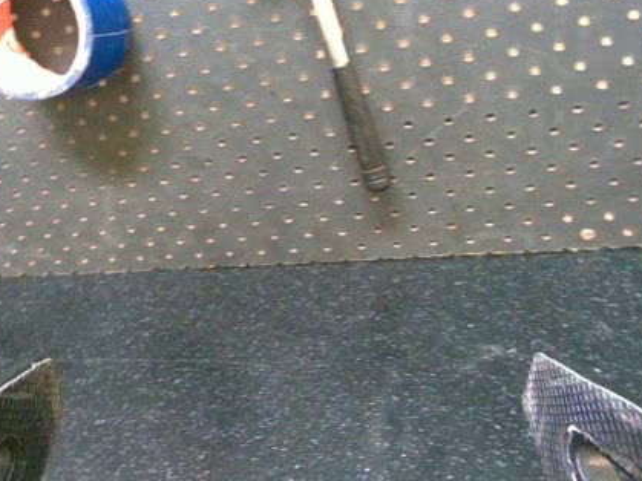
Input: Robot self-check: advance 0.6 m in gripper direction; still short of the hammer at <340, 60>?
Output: Nope.
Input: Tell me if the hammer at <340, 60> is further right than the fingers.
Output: Yep.
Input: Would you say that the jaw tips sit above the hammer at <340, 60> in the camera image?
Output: Nope.
